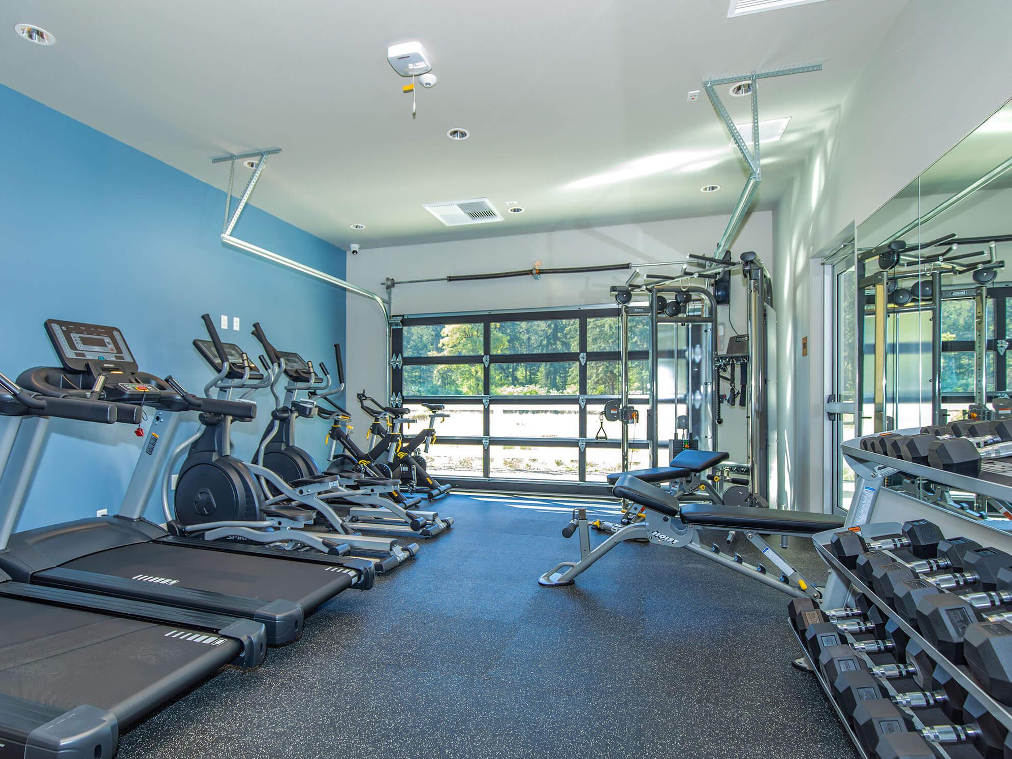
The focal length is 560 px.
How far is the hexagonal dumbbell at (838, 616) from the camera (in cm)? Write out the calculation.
Endpoints: (789, 616), (864, 614)
Physical size ≈ 28.3 cm
Size in the image = √((864 − 789)² + (616 − 614)²) = 75 px
Distance from the camera = focal length × physical size / size in the image = 560 × 28.3 / 75 = 211.3 cm
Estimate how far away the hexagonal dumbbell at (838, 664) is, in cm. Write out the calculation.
Endpoints: (826, 679), (864, 660)
Physical size ≈ 13.4 cm
Size in the image = √((864 − 826)² + (679 − 660)²) = 42 px
Distance from the camera = focal length × physical size / size in the image = 560 × 13.4 / 42 = 178.7 cm
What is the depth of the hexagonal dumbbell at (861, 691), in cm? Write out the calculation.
Endpoints: (836, 702), (875, 678)
Physical size ≈ 13.2 cm
Size in the image = √((875 − 836)² + (702 − 678)²) = 46 px
Distance from the camera = focal length × physical size / size in the image = 560 × 13.2 / 46 = 160.7 cm
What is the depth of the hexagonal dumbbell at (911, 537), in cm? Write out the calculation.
Endpoints: (832, 551), (942, 535)
Physical size ≈ 36.2 cm
Size in the image = √((942 − 832)² + (551 − 535)²) = 111 px
Distance from the camera = focal length × physical size / size in the image = 560 × 36.2 / 111 = 182.6 cm
